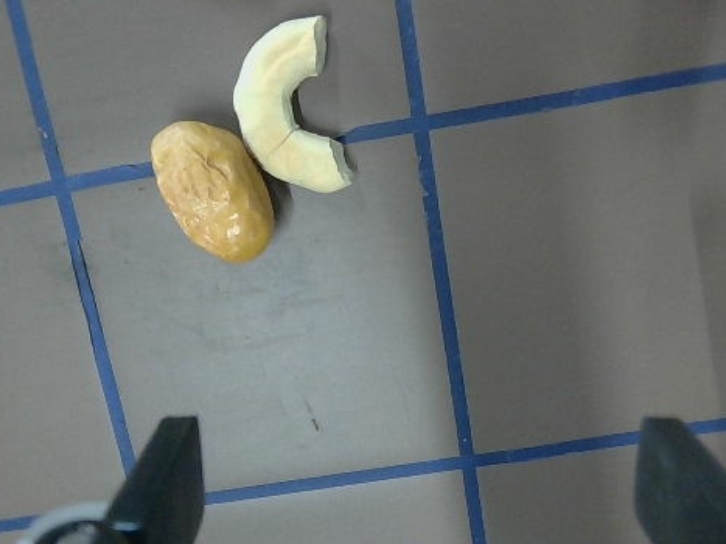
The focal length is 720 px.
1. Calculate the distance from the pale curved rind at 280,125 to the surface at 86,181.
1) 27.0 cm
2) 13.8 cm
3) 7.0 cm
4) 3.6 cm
2
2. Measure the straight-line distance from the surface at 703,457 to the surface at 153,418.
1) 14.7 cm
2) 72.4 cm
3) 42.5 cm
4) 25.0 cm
3
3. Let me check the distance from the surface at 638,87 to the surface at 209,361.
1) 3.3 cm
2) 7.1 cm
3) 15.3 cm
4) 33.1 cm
4
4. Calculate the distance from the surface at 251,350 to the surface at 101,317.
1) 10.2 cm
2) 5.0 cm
1
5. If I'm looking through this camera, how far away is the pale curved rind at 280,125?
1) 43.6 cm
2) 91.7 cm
1
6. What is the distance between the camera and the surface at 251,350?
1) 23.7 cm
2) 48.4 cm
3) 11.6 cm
2
